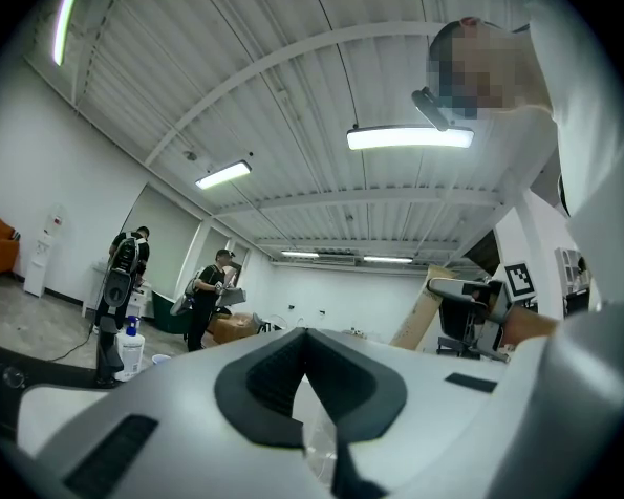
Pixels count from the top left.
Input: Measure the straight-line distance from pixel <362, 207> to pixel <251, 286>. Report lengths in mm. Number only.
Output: 4034
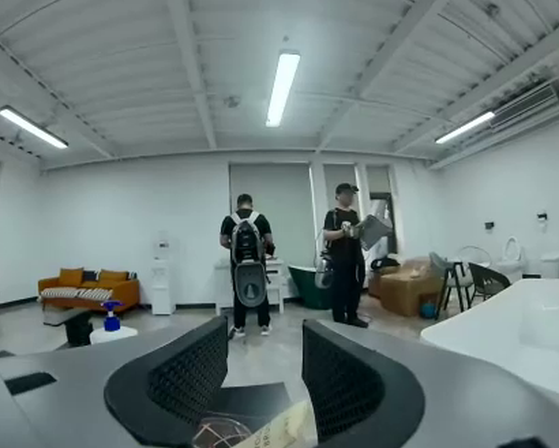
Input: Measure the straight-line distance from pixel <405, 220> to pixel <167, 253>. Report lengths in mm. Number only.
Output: 4714
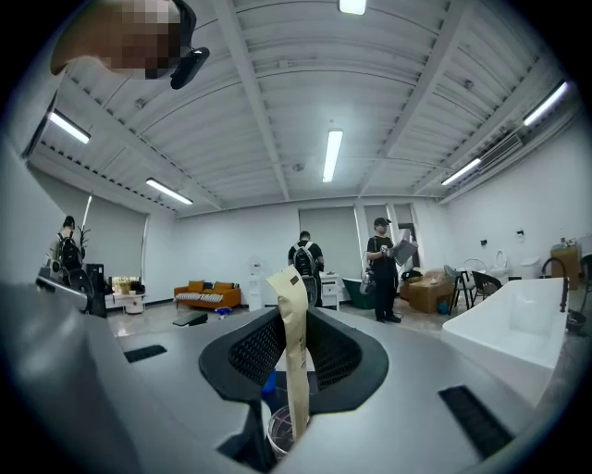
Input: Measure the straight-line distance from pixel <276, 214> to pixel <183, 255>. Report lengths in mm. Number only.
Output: 3248
